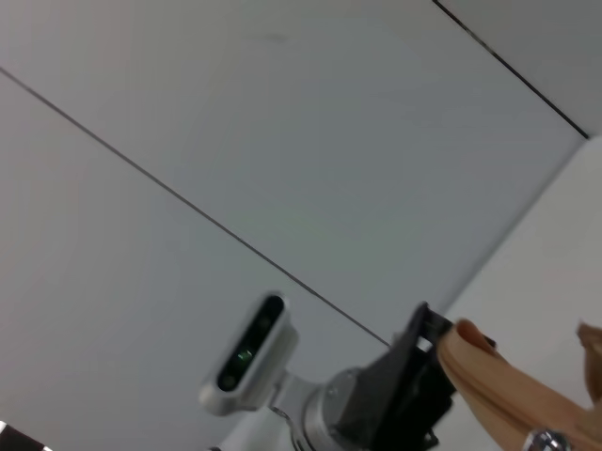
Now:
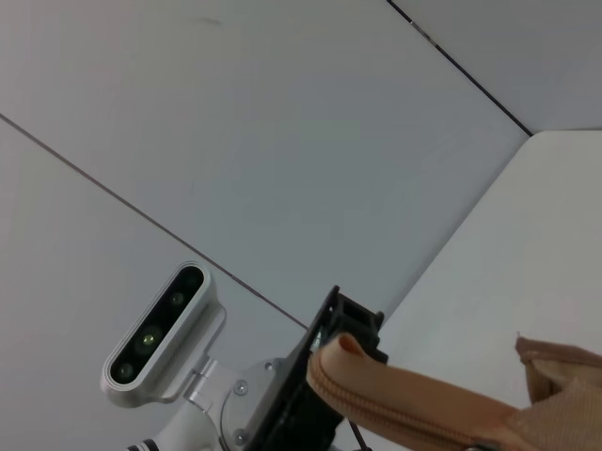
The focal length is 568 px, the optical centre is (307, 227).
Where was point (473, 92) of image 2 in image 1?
[528, 94]
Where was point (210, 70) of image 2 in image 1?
[270, 81]
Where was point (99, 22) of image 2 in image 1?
[169, 38]
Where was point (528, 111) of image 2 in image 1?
[583, 112]
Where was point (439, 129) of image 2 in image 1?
[493, 131]
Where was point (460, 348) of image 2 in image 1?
[516, 346]
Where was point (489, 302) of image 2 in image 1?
[545, 301]
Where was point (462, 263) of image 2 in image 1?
[517, 264]
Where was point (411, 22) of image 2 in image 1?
[465, 27]
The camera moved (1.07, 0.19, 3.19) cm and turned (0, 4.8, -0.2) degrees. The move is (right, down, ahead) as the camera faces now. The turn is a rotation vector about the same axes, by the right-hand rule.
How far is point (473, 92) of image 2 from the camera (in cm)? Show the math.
Match in image 1: (528, 94)
Lens distortion: small
Without the rotation = (528, 94) rotated by (0, -4.8, 0.2) degrees = (475, 98)
Disparity in y = 98 - 92 = 6 px, too small to triangulate
Depth ~ 75.2 cm
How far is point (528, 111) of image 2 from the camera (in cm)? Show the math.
Match in image 1: (583, 112)
Lens distortion: small
Without the rotation = (583, 112) rotated by (0, -4.8, 0.2) degrees = (527, 117)
Disparity in y = 117 - 111 = 6 px, too small to triangulate
Depth ~ 71.2 cm
